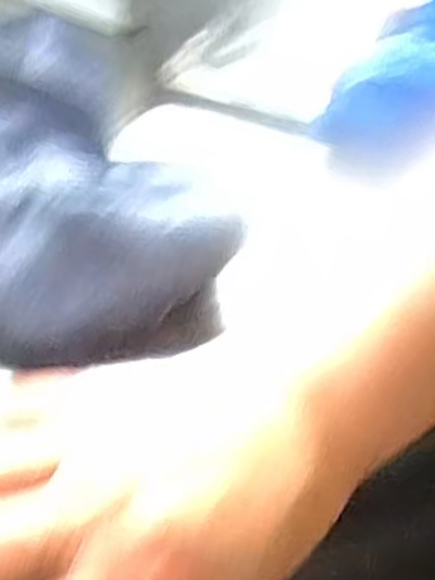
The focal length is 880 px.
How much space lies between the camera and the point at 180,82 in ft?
1.61

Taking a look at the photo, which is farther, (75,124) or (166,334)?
(75,124)

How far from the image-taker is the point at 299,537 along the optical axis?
266mm

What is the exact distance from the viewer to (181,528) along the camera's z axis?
9.58 inches

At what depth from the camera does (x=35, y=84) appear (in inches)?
15.66

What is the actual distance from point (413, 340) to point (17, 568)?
0.14 m

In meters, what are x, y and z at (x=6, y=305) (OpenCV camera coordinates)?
(-0.080, 0.006, 0.329)

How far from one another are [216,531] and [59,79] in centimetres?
24.1

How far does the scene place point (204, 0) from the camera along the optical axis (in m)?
0.61

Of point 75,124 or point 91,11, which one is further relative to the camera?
point 91,11

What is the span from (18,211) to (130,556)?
158 mm

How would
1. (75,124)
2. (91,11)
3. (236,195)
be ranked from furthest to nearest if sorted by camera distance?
(91,11) → (236,195) → (75,124)

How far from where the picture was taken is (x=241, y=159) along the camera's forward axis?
49.2 cm

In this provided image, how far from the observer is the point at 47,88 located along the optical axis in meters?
0.40

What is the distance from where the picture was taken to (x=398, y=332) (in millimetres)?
272

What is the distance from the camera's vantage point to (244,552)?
0.25 meters

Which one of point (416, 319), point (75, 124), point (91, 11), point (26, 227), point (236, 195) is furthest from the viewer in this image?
point (91, 11)

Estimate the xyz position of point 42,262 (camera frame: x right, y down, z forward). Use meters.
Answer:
(-0.066, -0.010, 0.331)

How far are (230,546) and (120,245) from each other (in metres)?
0.14

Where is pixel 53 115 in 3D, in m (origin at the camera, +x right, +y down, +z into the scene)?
(-0.074, -0.077, 0.398)

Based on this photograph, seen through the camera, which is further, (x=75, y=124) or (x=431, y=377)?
(x=75, y=124)

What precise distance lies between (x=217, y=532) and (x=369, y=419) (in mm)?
61
